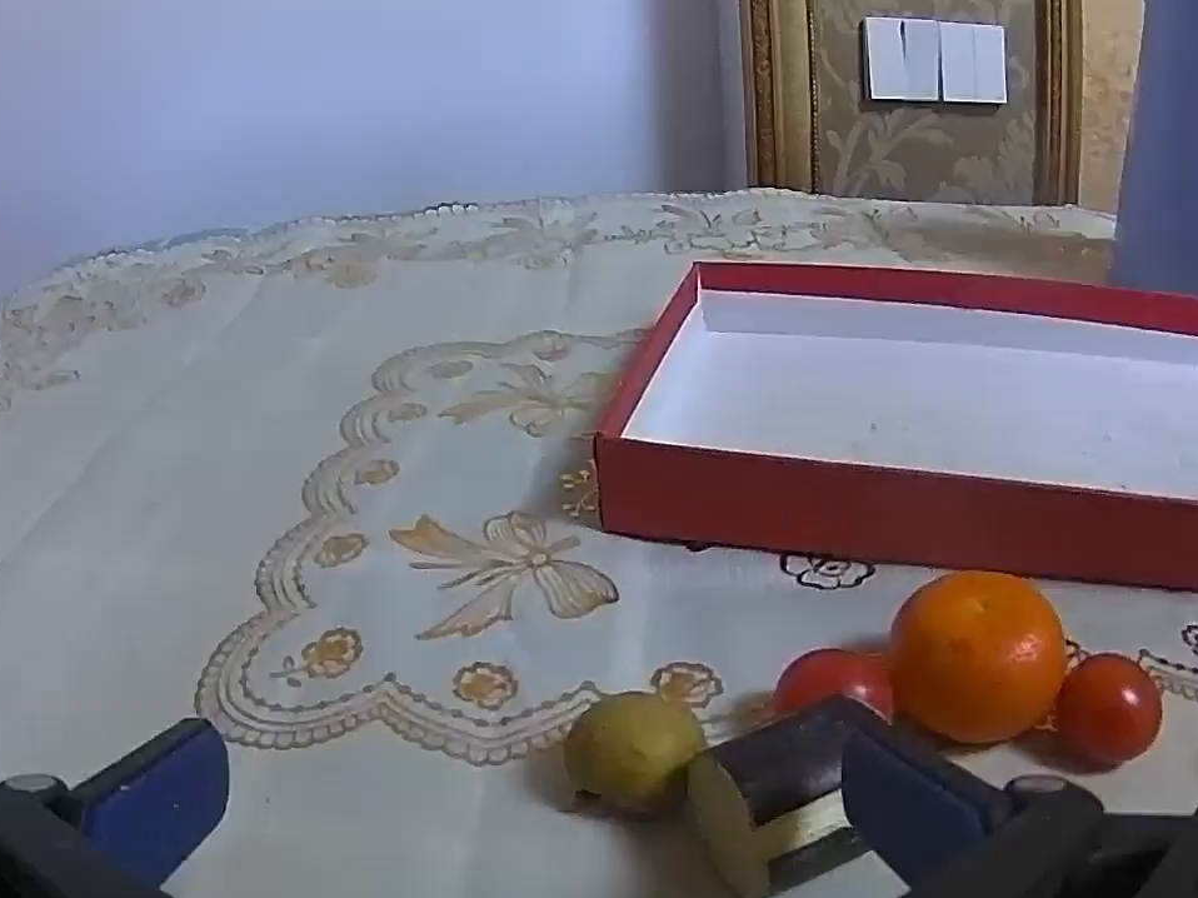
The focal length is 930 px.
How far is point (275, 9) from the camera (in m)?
0.87
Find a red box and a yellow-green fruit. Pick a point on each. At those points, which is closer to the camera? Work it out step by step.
Red box: at (1051, 429), depth ≈ 32.6 cm
Yellow-green fruit: at (627, 751), depth ≈ 18.7 cm
Compare the depths: 18.7 < 32.6
Closer: yellow-green fruit
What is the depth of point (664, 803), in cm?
18.8
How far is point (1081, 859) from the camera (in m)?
0.08
